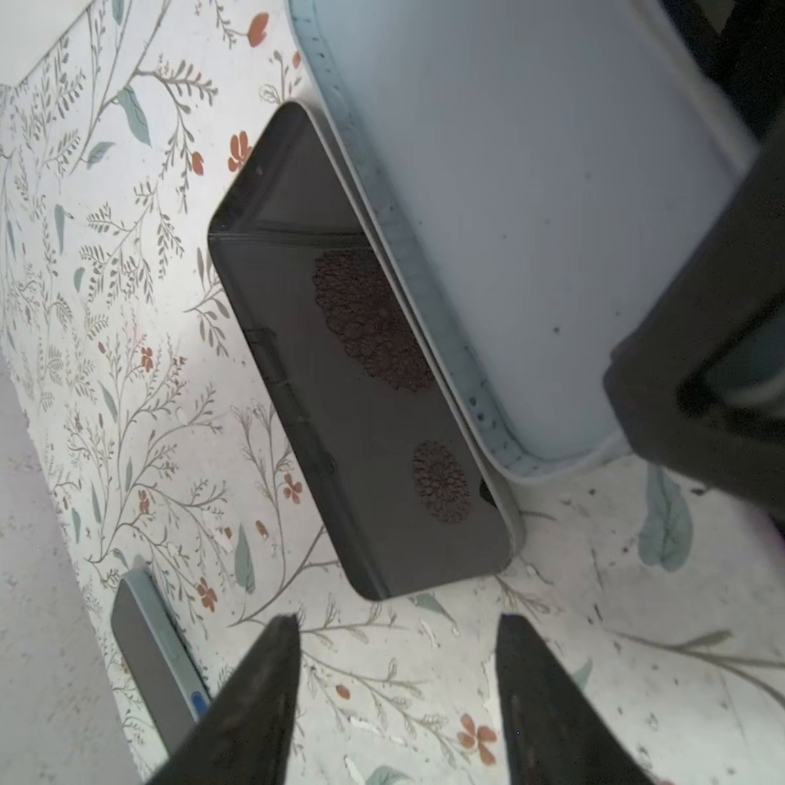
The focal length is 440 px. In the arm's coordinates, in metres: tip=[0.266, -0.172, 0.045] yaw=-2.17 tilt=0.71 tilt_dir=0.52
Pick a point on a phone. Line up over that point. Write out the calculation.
Phone: at (171, 688)
Spot straight below the gripper: (485, 559)
Gap right in the image ≈ -0.210 m
Gap up in the image ≈ -0.153 m
Image right, in the arm's axes = (cos(yaw), sin(yaw)) = (cos(-2.17), sin(-2.17)) = (-0.564, -0.826)
Image up, in the arm's axes = (-sin(yaw), cos(yaw)) = (0.826, -0.564)
Move = gap right × image right + gap up × image up = -0.210 × (-0.564, -0.826) + (-0.153) × (0.826, -0.564) = (-0.008, 0.260) m
New position = tip + move = (0.266, -0.172) + (-0.008, 0.260) = (0.258, 0.088) m
Distance to move = √((-0.008)² + 0.260²) = 0.260 m
Lined up to begin with (within 0.02 m)? 0.260 ≥ 0.02, so no
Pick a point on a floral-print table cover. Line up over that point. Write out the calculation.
Floral-print table cover: at (655, 581)
Spot straight below the gripper: (485, 559)
Gap right in the image ≈ 0.041 m
Gap up in the image ≈ 0.009 m (as if seen from straight overhead; perspective puts the point's pixel below the landing spot)
Image right, in the arm's axes = (cos(yaw), sin(yaw)) = (cos(-2.17), sin(-2.17)) = (-0.564, -0.826)
Image up, in the arm's axes = (-sin(yaw), cos(yaw)) = (0.826, -0.564)
Move = gap right × image right + gap up × image up = 0.041 × (-0.564, -0.826) + 0.009 × (0.826, -0.564) = (-0.016, -0.039) m
New position = tip + move = (0.266, -0.172) + (-0.016, -0.039) = (0.250, -0.211) m
Distance to move = √((-0.016)² + (-0.039)²) = 0.042 m
Lined up to begin with (within 0.02 m)? 0.042 ≥ 0.02, so no
